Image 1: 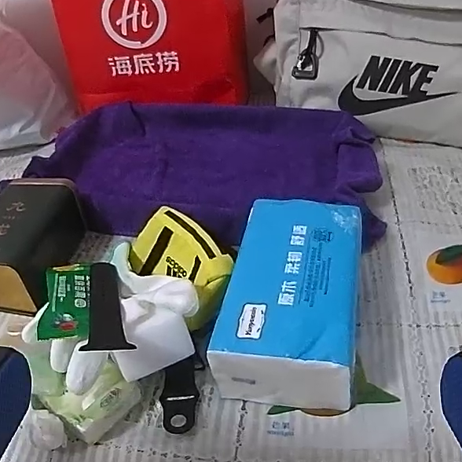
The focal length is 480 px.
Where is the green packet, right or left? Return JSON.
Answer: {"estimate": "left"}
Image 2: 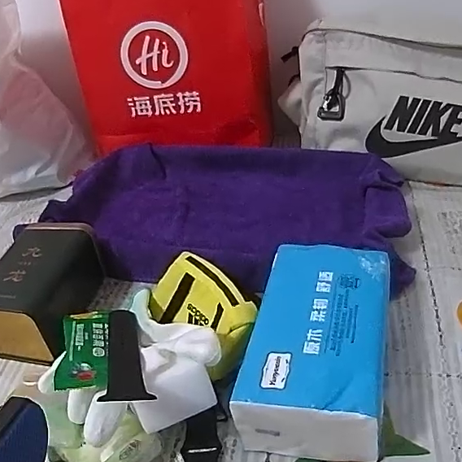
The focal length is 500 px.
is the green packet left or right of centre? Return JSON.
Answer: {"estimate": "left"}
